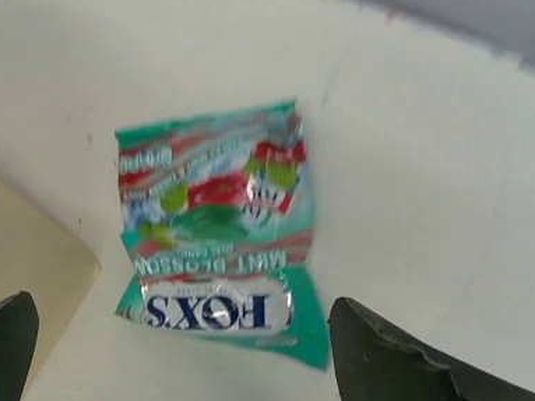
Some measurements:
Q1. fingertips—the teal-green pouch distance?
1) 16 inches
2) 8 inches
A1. 2

